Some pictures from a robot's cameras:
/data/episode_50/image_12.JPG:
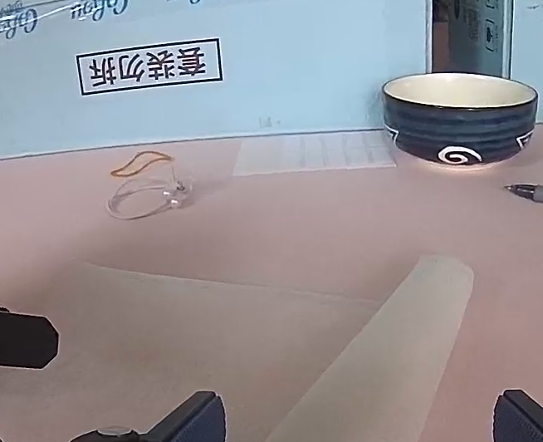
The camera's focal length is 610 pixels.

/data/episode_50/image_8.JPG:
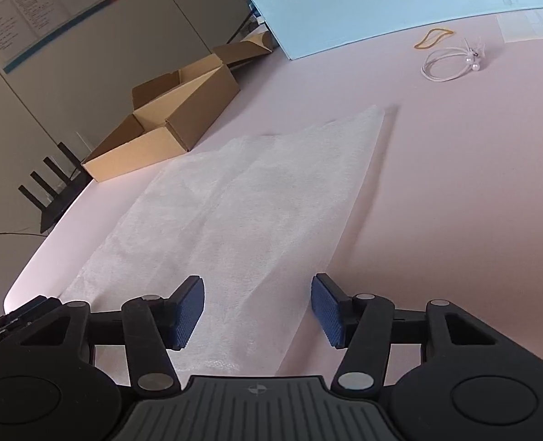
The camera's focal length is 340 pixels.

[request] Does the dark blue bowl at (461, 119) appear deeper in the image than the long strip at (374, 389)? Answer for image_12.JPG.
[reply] yes
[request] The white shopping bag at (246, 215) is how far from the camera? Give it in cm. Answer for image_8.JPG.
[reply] 24.9 cm.
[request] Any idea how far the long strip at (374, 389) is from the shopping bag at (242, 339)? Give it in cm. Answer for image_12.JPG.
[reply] My estimate is 7.0 cm.
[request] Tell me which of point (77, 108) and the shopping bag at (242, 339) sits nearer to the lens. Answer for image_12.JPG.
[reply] The shopping bag at (242, 339), by the look of it.
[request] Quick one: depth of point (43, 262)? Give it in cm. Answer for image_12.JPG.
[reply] Close to 35.5 cm.
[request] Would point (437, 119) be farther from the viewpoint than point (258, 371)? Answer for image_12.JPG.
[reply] yes
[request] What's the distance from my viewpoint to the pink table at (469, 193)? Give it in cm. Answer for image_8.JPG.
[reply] I'd estimate 15.7 cm.
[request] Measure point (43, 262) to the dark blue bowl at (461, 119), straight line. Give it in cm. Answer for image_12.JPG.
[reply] ~28.0 cm
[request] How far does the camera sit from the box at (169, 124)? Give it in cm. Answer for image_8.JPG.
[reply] It's about 39.8 cm away.
